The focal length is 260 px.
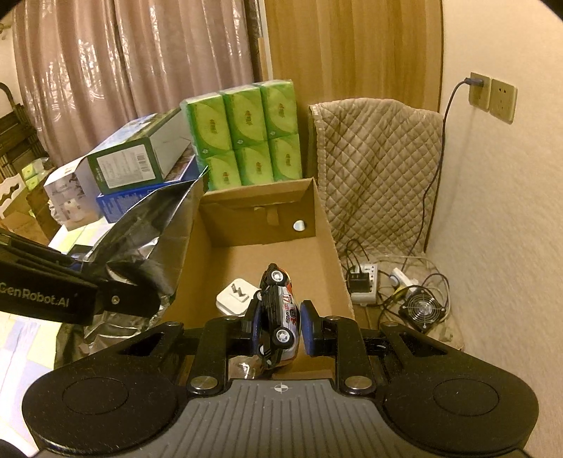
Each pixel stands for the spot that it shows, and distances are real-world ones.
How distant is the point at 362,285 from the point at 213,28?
56.98 inches

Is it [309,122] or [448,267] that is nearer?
[309,122]

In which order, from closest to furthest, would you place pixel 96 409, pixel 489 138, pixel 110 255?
1. pixel 96 409
2. pixel 110 255
3. pixel 489 138

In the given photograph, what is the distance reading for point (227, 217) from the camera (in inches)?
18.51

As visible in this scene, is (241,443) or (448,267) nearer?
(241,443)

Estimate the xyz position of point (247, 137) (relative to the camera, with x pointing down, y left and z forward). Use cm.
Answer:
(-24.2, 7.4, 56.2)

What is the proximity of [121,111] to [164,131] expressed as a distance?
3.782ft

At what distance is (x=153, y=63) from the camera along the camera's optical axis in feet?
3.750

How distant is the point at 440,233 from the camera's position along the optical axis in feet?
2.517

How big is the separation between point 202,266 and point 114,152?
368 mm

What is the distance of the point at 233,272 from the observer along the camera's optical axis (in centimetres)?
46.8

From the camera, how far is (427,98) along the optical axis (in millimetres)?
610

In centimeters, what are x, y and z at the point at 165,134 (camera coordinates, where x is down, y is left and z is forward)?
(-27.7, 28.8, 57.7)

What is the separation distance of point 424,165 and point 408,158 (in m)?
0.062

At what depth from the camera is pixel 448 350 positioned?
6.4 cm

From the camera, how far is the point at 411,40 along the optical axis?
0.495 metres

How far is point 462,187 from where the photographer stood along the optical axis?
608 mm

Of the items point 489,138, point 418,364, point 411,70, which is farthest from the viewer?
point 411,70

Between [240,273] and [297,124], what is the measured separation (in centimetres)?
37.6

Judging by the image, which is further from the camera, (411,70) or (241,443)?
(411,70)

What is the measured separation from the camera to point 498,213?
472 mm

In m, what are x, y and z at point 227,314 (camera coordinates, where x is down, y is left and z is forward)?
(0.104, 0.080, 0.383)

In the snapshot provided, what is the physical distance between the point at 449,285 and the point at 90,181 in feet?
3.831
